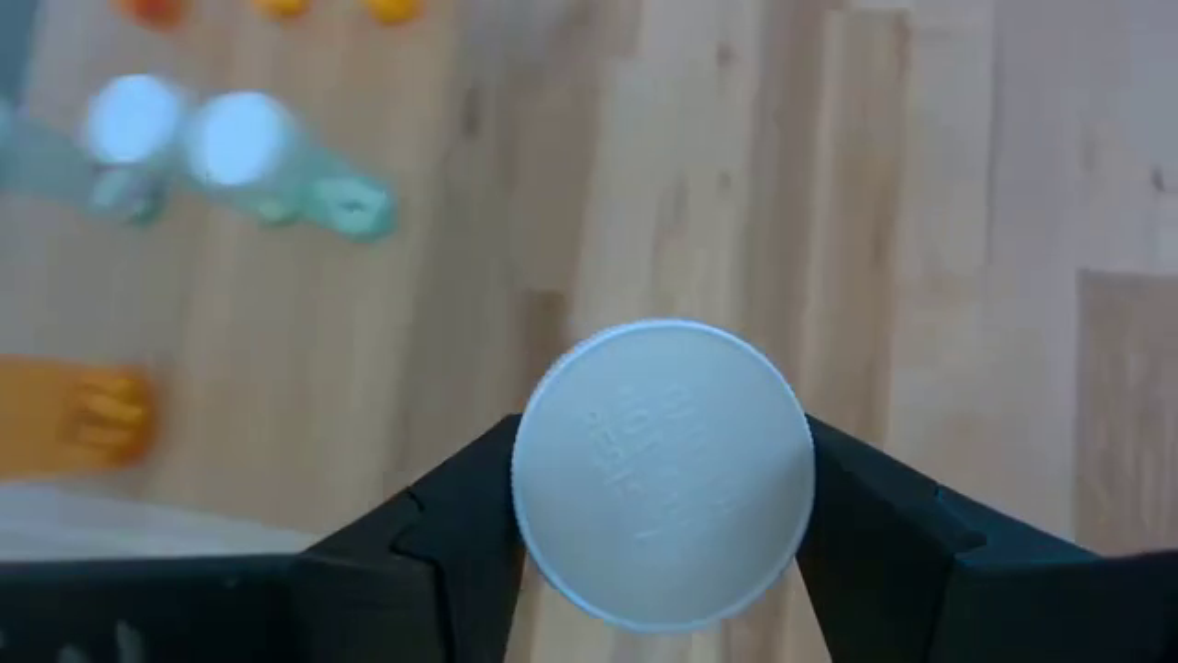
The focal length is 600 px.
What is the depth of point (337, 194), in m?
0.200
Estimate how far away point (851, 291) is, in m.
0.323
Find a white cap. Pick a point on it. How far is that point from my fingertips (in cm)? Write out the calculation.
Where the fingertips would meet: at (650, 441), depth ≈ 11.0 cm
White cap: at (665, 459), depth ≈ 8.6 cm
Forward = object depth - fingertip depth = 8.6 - 11.0 = -2.4 cm
Right of the fingertips ≈ 0.0 cm
Down from the fingertips ≈ -0.1 cm
Straight-line distance = √(forward² + right² + down²) = √((-2.4)² + 0.0² + (-0.1)²) = 2.4 cm
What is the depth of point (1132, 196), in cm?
30.2
